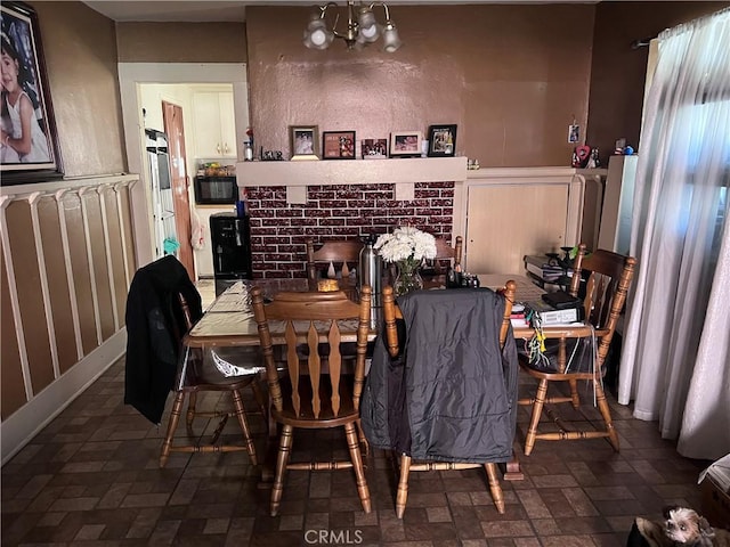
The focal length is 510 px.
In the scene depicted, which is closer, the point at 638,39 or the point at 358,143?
the point at 638,39

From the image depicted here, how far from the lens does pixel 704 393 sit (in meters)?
2.24

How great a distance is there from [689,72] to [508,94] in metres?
1.50

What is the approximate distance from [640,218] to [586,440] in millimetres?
1178

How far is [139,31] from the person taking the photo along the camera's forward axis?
151 inches

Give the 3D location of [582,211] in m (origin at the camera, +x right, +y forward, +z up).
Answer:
(1.63, 3.83, 0.47)

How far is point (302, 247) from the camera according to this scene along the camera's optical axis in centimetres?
388

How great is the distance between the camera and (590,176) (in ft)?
11.9

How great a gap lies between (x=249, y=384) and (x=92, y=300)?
1596 mm

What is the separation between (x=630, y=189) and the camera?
10.1ft

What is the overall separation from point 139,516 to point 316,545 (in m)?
0.74

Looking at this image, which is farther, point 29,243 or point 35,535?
point 29,243

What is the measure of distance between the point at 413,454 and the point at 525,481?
2.22ft

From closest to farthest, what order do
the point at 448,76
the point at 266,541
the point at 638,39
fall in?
the point at 266,541 → the point at 638,39 → the point at 448,76

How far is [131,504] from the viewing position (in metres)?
2.12

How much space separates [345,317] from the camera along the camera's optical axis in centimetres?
182

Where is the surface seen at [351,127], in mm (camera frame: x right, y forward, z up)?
(-95, 3729, 1066)

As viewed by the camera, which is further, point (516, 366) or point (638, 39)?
point (638, 39)

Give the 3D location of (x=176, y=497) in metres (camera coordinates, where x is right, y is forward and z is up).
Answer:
(-0.79, 2.16, -0.94)

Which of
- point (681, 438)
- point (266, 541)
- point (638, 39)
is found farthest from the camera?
point (638, 39)

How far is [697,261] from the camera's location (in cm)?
229

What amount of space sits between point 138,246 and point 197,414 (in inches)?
75.4

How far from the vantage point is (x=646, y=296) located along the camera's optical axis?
2.62 metres
